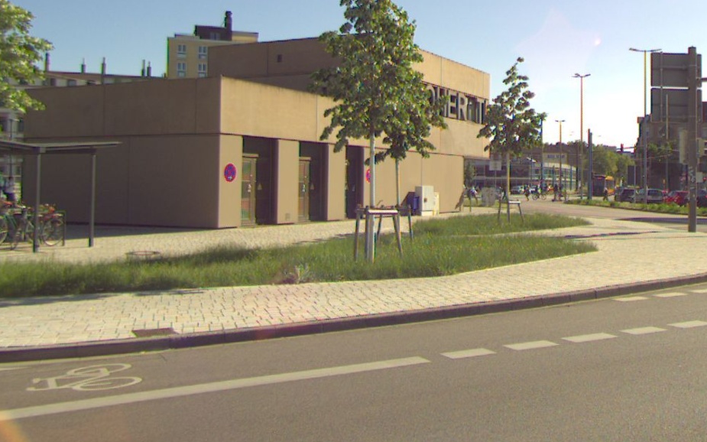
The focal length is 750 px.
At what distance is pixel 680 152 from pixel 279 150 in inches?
551

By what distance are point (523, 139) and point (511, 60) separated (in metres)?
2.75

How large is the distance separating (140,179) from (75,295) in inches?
623

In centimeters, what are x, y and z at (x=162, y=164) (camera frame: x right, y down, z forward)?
(-601, -179, 2502)

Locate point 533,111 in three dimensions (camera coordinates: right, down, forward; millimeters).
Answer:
(6407, -3722, 26035)

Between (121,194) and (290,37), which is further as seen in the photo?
(290,37)

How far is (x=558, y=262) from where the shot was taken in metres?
12.9

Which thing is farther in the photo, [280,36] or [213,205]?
[280,36]

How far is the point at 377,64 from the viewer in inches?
531

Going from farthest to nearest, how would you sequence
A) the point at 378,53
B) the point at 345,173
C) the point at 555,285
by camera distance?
the point at 345,173 > the point at 378,53 > the point at 555,285

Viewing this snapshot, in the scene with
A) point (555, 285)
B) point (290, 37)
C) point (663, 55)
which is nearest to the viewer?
point (555, 285)

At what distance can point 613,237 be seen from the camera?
19246 millimetres

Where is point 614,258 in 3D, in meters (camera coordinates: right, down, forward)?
(4.70, 0.68, 13.17)

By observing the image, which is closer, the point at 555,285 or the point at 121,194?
the point at 555,285

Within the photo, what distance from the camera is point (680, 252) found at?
1434cm

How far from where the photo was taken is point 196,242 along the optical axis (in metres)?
18.5

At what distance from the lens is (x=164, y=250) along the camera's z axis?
17.4 meters

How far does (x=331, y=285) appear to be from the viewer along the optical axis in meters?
10.6

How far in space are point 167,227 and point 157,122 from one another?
4.04 meters

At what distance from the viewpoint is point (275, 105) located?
85.6 feet

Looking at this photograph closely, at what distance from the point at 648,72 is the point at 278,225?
13.6m

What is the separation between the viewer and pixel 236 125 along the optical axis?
80.8 feet

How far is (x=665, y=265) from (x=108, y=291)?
8327 mm
